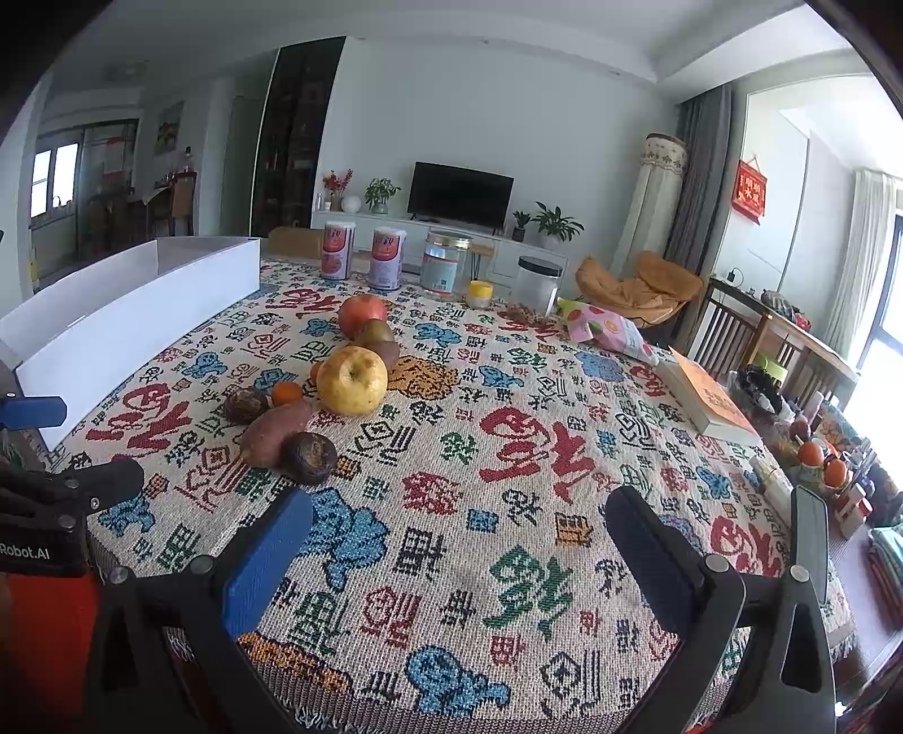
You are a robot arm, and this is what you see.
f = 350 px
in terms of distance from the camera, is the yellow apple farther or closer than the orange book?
closer
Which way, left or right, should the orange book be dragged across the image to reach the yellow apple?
left
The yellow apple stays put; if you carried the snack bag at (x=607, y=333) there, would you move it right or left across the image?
left
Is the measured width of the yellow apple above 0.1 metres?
no
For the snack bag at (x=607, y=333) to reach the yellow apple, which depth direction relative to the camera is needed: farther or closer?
closer
